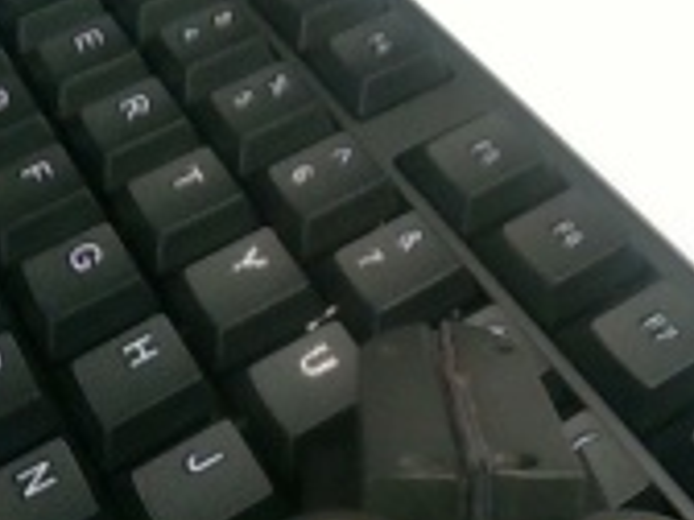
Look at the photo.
What's the camera's distance to the point at (130,237)?
The depth is 138 mm.
What's the camera's distance to the point at (344,418)?
The depth is 107 mm.
What's the camera's distance to the point at (365,307)?
The depth is 121 mm.
What's the camera's distance to the point at (64,121)?
The depth is 151 mm.
What's the camera's distance to the point at (497,179)?
The depth is 132 mm.
What's the camera's distance to the point at (481,154)?
The depth is 135 mm.
Depth reading at the point at (59,489)?
Roughly 107 mm from the viewpoint.
Give an estimate of the distance between the point at (344,418) and the point at (64,121).
Roughly 76 mm.
